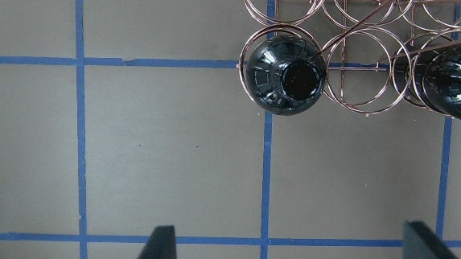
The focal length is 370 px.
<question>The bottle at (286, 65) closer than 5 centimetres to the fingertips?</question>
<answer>no</answer>
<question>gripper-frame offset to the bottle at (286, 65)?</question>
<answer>right: 0.5 centimetres, up: 7.0 centimetres, forward: 7.5 centimetres</answer>
